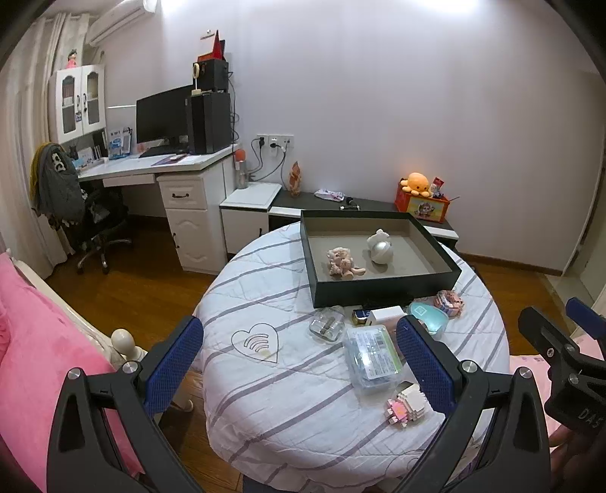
Operator: Pick the nearer of the point at (x=380, y=73) and the point at (x=175, y=354). Answer in JSON.
Robot: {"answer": "point at (x=175, y=354)"}
Operator: Does the point at (x=405, y=98) sit beyond the 90 centimetres mark from the camera? Answer in JSON.
Robot: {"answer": true}
Operator: The point at (x=159, y=100) — depth, in centimeters? Answer in JSON.
Robot: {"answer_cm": 116.3}
Operator: Estimate the distance between the camera and the point at (x=353, y=299). Measure in centimeters. Answer in JSON.
Robot: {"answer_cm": 35.4}
Operator: From where this photo was taken, how far away is the point at (x=266, y=137), in centimeters? Answer in JSON.
Robot: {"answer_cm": 141.0}
Operator: Depth of the point at (x=440, y=179) from the viewer, in centimeters? Answer in JSON.
Robot: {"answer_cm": 137.9}
